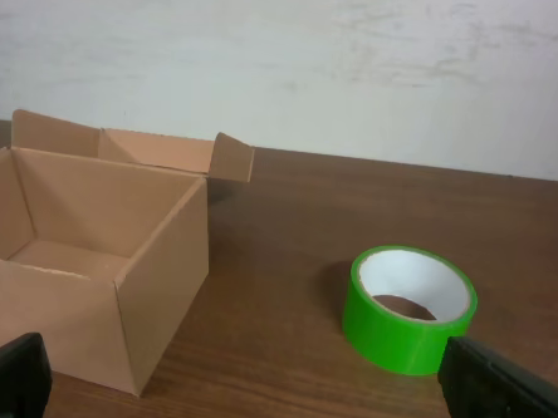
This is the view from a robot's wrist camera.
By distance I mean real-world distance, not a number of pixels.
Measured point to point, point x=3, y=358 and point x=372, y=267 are 30.2 centimeters apart.
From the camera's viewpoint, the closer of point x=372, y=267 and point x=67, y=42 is point x=372, y=267.
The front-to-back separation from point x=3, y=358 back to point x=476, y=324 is 27.3 centimeters.
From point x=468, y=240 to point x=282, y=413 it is 29.4 centimeters.
